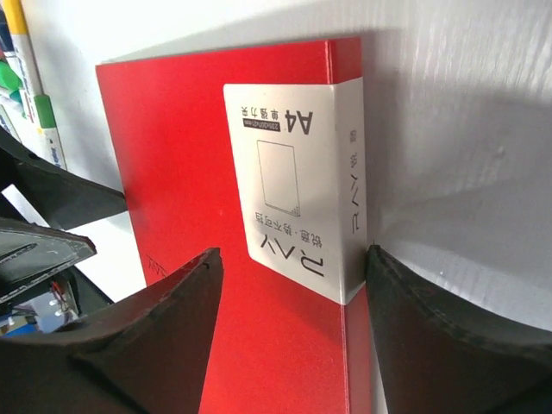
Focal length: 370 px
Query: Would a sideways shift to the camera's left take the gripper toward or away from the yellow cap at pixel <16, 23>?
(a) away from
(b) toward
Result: b
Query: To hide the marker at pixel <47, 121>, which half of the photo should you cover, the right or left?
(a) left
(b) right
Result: a
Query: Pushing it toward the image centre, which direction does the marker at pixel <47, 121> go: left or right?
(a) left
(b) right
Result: b
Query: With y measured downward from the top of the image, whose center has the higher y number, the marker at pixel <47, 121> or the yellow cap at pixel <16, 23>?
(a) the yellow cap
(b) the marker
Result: b
